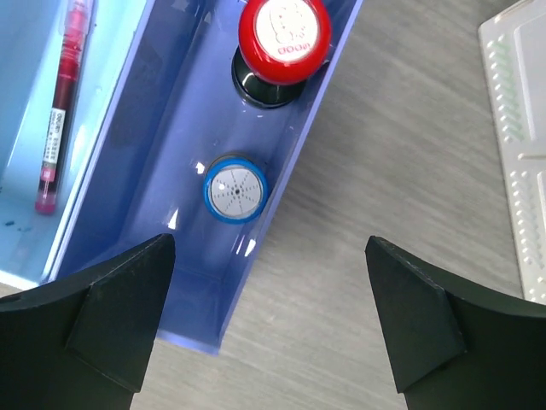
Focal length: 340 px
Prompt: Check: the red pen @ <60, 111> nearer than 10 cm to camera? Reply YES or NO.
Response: NO

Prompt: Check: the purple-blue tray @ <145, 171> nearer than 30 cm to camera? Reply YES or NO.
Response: YES

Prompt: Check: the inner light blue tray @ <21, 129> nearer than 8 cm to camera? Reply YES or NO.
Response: NO

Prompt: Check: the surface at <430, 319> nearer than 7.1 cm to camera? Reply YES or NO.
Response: NO

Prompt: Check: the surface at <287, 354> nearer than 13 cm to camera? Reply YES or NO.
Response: NO

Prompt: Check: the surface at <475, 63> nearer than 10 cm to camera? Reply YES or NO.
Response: NO

